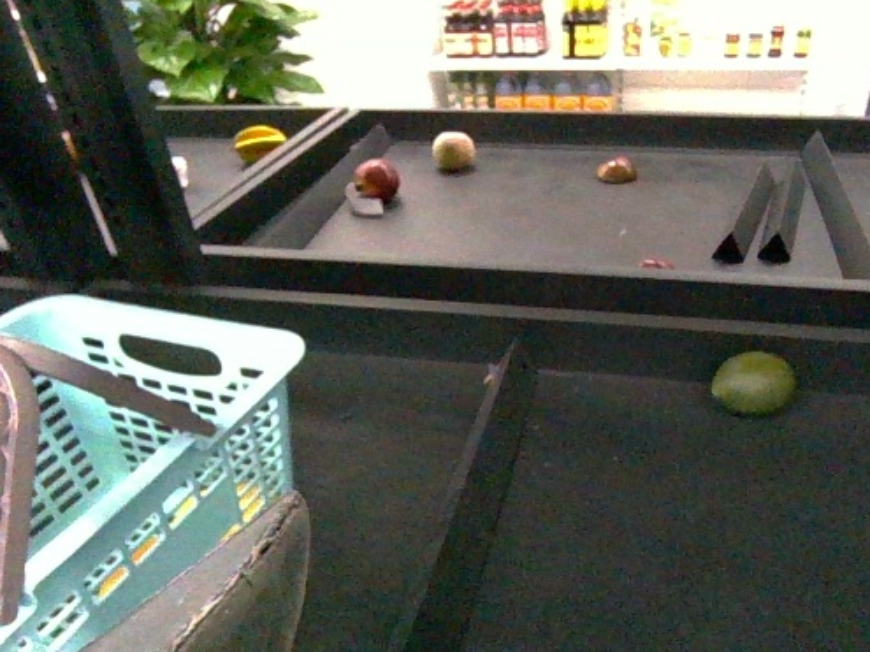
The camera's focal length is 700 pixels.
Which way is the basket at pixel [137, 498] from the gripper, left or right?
Left

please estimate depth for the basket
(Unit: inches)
About 16.1in

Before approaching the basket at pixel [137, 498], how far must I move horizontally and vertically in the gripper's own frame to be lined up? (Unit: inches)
Left by 9.6in, down by 8.0in

